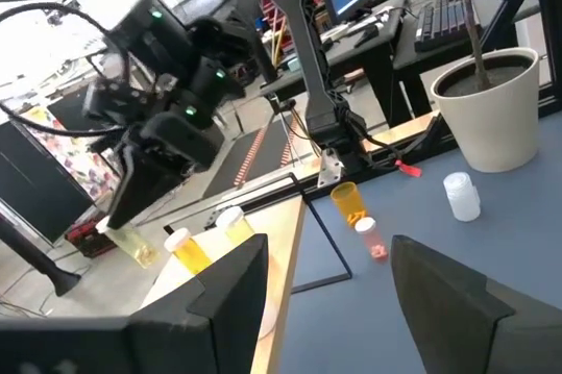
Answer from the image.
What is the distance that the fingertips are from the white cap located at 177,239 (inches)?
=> 10.1
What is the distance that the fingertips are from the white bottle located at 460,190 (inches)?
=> 14.5
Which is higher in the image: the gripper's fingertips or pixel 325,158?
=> pixel 325,158
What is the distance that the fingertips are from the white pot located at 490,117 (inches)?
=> 16.2
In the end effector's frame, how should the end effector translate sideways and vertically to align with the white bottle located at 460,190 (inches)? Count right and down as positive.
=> [7.5, 3.5]
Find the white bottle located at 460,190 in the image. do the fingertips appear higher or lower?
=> lower
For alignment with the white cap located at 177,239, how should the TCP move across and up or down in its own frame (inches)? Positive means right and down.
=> [-5.1, 4.0]
